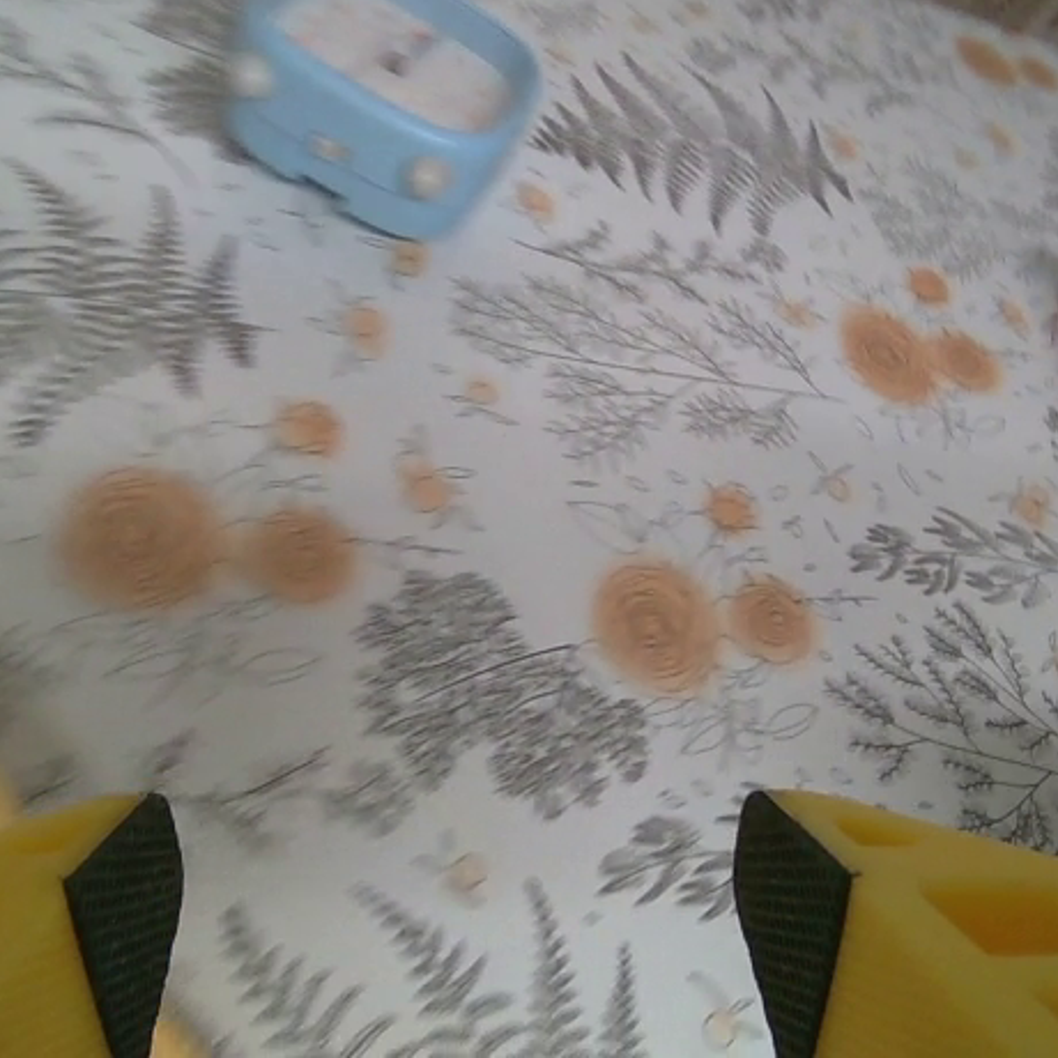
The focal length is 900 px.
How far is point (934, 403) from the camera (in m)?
0.349
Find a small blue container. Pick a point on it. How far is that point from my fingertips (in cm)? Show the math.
Where the fingertips would meet: pixel (457, 835), depth ≈ 9.4 cm
Small blue container: pixel (378, 90), depth ≈ 27.8 cm
Forward = object depth - fingertip depth = 27.8 - 9.4 = 18.4 cm
Right of the fingertips ≈ -2.1 cm
Down from the fingertips ≈ -16.4 cm
Straight-line distance = √(forward² + right² + down²) = √(18.4² + (-2.1)² + (-16.4)²) = 24.7 cm
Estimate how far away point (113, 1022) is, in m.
0.077
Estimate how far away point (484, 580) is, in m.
0.254
